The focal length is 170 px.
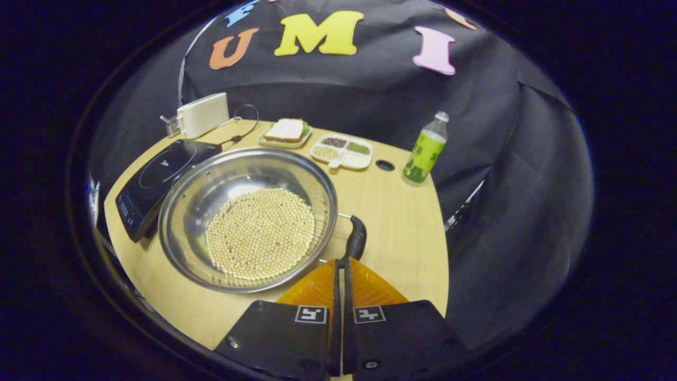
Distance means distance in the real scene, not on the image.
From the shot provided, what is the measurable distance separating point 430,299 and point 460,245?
2.224ft

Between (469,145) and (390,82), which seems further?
(469,145)

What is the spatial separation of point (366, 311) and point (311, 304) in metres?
0.03

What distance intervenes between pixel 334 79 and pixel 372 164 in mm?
448

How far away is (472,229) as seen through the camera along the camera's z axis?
0.63 metres

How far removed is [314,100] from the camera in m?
0.61

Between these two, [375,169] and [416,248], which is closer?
[416,248]

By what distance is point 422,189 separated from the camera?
1.337ft

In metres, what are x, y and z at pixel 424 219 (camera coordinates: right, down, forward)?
(0.183, 0.060, 0.330)

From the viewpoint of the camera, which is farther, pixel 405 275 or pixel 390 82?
pixel 390 82

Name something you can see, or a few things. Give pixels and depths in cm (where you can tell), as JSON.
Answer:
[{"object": "green bottle", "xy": [422, 151], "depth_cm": 33.6}, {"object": "black induction cooktop", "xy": [158, 169]}, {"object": "sandwich", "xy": [285, 132], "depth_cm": 46.1}, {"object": "wide steel pot", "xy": [182, 211]}, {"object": "white toaster", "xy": [204, 114]}, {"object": "wooden table", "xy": [402, 223], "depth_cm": 31.6}]

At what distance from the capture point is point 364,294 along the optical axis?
3.47 inches

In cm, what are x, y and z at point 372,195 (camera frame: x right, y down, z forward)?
(7.1, 0.2, 36.7)

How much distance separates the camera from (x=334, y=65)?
19.05 inches

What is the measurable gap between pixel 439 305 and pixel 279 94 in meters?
0.93

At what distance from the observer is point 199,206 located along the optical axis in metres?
0.22

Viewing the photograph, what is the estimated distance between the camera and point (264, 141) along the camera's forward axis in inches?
17.51

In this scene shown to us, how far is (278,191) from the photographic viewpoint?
0.29m
